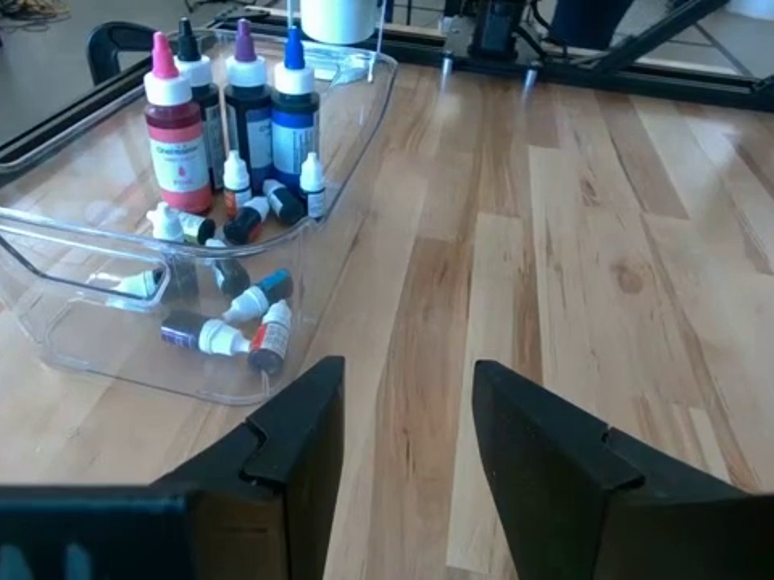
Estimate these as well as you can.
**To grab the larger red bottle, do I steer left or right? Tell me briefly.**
Confirmed: left.

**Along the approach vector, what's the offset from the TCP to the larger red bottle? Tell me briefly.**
Approximately 254 mm.

